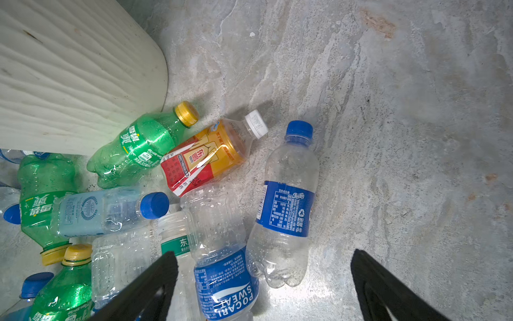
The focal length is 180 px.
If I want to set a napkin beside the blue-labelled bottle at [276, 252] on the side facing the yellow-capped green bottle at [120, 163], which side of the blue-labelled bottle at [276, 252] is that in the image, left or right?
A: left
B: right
A

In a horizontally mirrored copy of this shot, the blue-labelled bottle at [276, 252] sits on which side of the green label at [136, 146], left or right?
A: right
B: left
B

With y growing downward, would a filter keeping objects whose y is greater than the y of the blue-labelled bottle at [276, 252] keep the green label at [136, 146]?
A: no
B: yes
A

